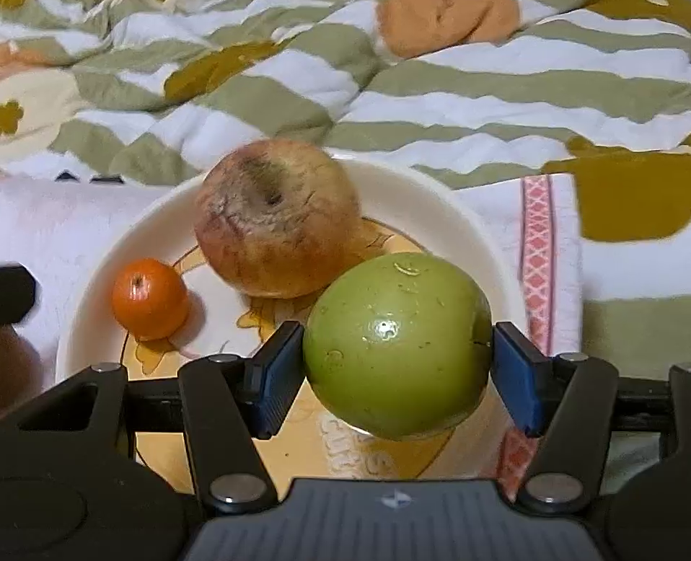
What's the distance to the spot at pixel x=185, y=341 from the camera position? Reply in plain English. Estimated at 24.8 cm.
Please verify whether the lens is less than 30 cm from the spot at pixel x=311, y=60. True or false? False
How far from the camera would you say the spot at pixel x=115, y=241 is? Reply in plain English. 25.3 cm.
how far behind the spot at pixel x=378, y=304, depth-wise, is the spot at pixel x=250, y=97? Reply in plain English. Around 48.0 cm deeper.
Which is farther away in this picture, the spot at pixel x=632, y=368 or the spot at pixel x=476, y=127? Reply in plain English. The farther one is the spot at pixel x=476, y=127.
